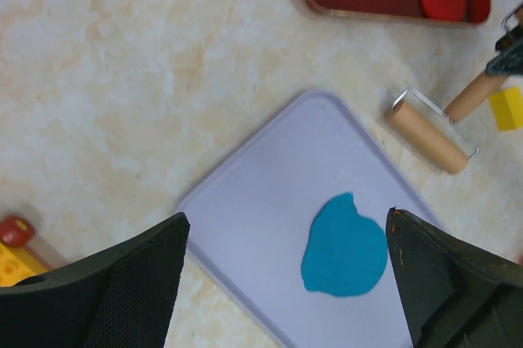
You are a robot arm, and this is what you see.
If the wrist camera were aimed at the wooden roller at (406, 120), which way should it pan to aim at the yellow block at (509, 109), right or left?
right
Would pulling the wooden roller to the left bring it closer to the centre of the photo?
yes
